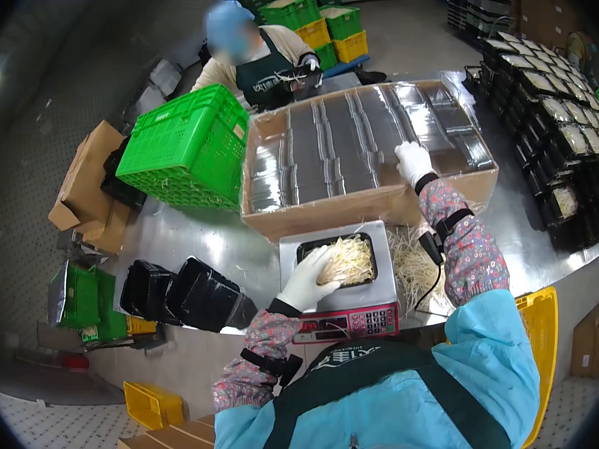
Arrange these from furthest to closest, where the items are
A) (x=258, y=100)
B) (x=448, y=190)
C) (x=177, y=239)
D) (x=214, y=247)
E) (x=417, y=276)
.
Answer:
(x=258, y=100)
(x=177, y=239)
(x=214, y=247)
(x=417, y=276)
(x=448, y=190)

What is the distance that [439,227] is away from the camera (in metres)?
0.363

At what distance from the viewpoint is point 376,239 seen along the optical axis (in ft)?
1.871

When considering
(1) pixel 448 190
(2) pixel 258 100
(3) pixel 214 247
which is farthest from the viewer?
(2) pixel 258 100

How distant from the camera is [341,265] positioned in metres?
0.504

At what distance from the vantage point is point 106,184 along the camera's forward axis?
0.974 metres

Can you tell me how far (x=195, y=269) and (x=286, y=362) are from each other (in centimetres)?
35.2

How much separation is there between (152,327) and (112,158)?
1.364 m

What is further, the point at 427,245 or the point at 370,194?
the point at 370,194

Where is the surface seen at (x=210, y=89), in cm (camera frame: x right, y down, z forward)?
(-29.4, -44.9, 62.8)

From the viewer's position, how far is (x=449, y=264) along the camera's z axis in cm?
31.5

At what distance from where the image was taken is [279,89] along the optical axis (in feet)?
3.114

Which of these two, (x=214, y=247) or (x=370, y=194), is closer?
(x=370, y=194)

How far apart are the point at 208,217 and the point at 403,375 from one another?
911 mm

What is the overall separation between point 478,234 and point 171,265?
1.033 m

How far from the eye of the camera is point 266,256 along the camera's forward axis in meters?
0.781

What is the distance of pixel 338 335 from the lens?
56.7 cm

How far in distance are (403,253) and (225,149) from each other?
0.668m

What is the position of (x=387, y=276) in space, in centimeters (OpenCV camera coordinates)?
(21.6, 12.8, 52.8)

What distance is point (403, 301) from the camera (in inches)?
23.11

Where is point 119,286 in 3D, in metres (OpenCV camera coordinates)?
(-0.980, 0.345, 0.944)

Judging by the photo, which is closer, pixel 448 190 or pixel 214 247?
pixel 448 190

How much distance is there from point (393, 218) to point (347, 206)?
16.5cm
